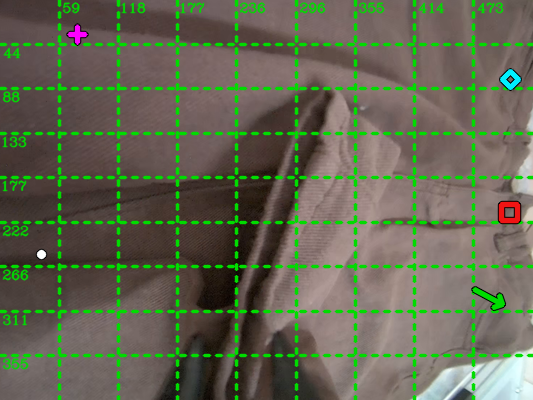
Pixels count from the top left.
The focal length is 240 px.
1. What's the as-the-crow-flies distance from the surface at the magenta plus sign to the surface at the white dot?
around 0.079 meters
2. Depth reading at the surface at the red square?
around 0.302 meters
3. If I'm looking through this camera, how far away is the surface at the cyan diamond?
around 0.266 meters
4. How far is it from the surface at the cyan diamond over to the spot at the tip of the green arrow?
around 0.214 meters
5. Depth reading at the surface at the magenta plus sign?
around 0.062 meters
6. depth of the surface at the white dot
around 0.087 meters
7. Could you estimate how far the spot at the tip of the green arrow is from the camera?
around 0.291 meters
